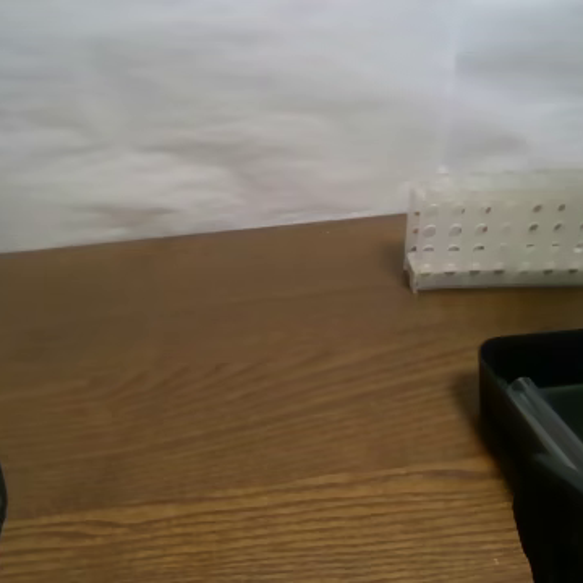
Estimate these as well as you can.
Query: Relative to where the hand is now, is the white rack @ column 510, row 227 left or right?
Result: right
Query: How far forward of the tool tip is the white rack @ column 510, row 227, along the tool axis? (Unit: mm)
Result: 383
